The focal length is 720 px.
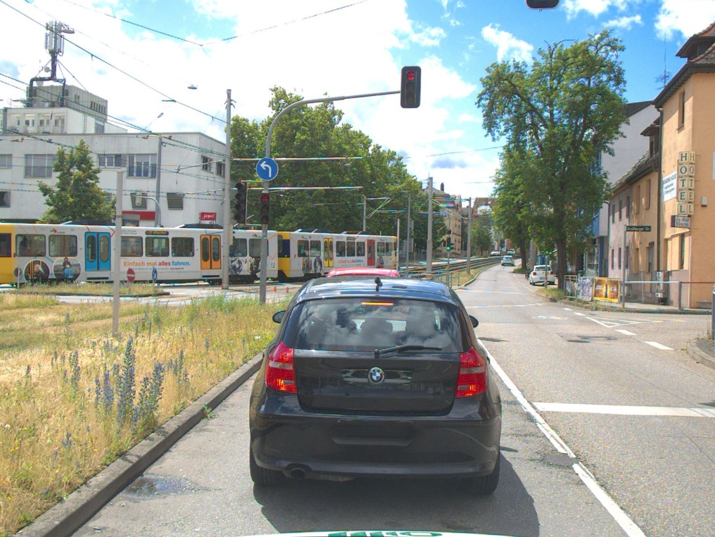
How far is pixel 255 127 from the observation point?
7841 cm

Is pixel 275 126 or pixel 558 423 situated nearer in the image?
pixel 558 423

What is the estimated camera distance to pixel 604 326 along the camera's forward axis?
1953 centimetres

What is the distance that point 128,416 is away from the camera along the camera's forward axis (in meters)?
6.02

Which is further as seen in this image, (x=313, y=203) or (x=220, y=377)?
(x=313, y=203)

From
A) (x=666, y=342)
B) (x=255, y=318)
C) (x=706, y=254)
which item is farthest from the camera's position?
(x=706, y=254)

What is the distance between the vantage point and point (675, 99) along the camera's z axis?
97.0 ft

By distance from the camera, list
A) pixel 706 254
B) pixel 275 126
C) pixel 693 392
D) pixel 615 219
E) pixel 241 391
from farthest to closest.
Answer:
pixel 275 126
pixel 615 219
pixel 706 254
pixel 693 392
pixel 241 391

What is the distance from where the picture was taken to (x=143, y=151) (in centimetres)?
6933

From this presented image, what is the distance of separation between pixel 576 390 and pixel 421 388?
558 centimetres

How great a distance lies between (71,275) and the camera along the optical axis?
130 ft

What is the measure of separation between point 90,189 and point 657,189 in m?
46.4

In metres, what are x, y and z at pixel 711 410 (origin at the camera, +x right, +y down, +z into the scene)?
(3.92, 1.49, 8.05)

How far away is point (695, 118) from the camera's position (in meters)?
26.8

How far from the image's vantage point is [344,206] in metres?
74.8

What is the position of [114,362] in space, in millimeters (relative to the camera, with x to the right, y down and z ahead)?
(-3145, 1162, 9306)

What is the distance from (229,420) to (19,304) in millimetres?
17713

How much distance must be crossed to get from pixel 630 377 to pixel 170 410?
265 inches

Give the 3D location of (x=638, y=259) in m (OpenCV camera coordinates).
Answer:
(14.38, -0.46, 37.09)

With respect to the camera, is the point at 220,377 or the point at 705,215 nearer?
the point at 220,377

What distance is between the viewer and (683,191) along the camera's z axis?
26.6 metres

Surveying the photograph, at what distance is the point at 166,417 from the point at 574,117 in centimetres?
3265

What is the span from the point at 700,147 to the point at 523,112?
45.4ft
